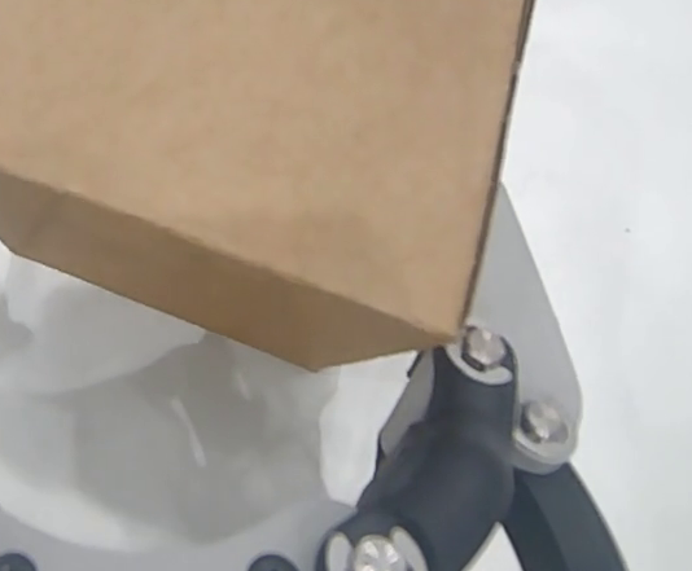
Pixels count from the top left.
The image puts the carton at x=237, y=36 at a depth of 8.2 centimeters.
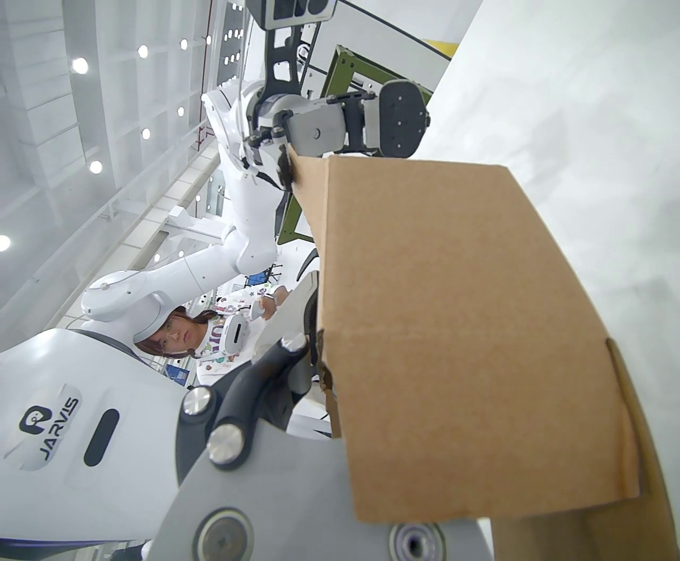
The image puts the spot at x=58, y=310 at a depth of 388.7 centimeters.
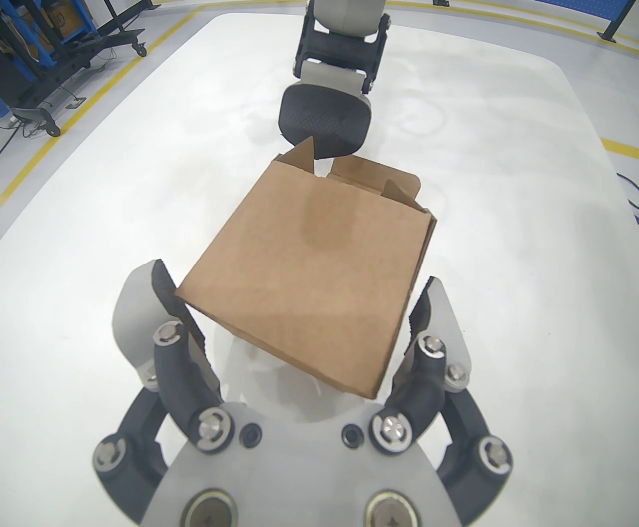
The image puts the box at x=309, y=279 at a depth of 9.3 centimeters.
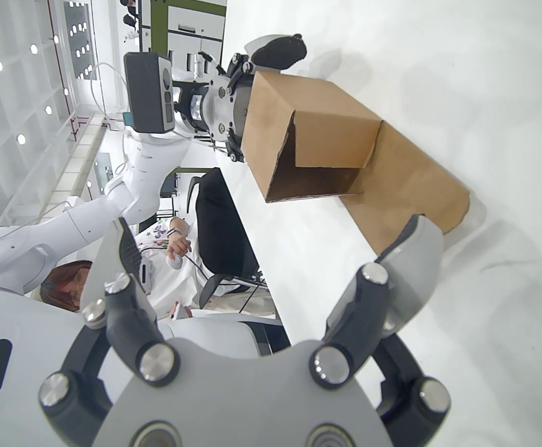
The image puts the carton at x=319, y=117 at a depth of 14.9 centimeters.
